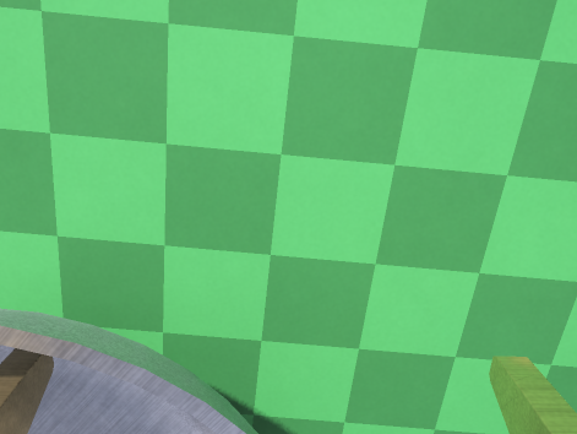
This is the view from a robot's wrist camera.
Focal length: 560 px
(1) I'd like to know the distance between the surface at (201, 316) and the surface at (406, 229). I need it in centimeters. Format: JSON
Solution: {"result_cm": 4.1}
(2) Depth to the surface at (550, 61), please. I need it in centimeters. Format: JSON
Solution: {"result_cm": 8.6}
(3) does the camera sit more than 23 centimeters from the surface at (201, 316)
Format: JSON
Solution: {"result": false}
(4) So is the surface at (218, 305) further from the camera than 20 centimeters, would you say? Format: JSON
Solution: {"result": false}
